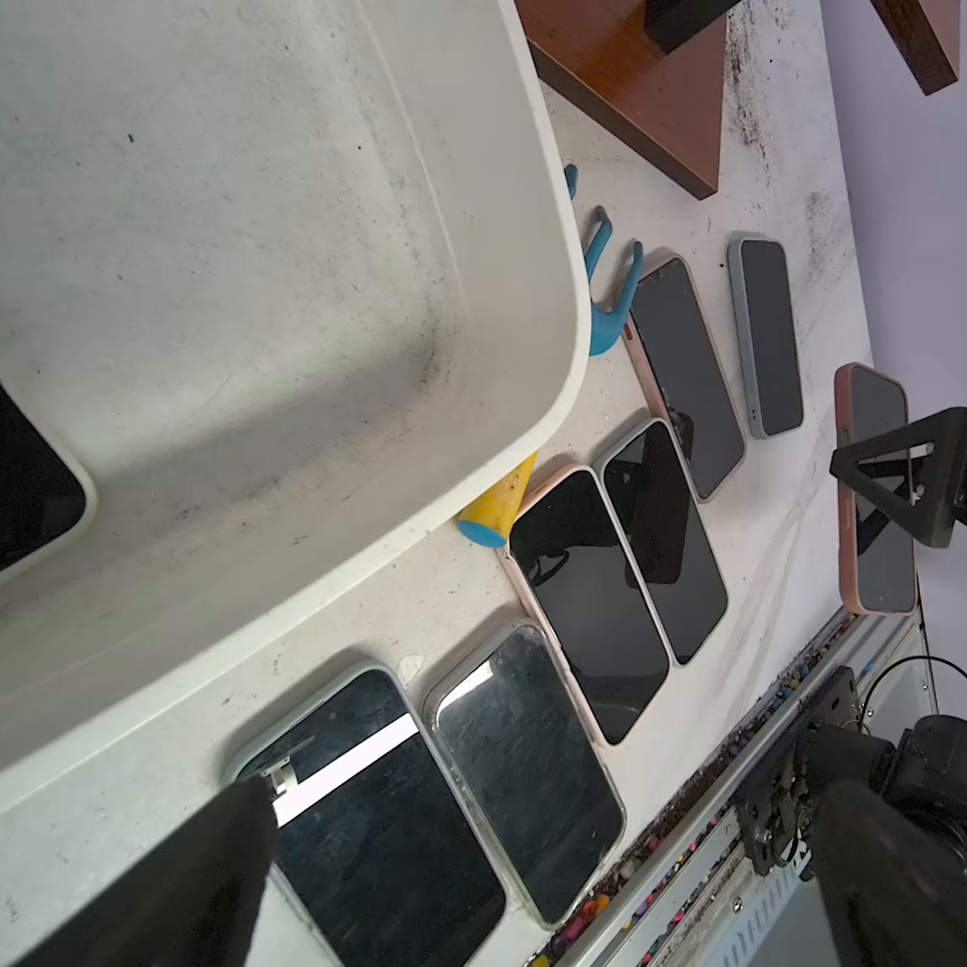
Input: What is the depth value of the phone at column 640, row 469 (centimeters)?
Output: ~36.2 centimeters
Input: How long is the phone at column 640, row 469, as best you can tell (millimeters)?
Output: ~148 millimeters
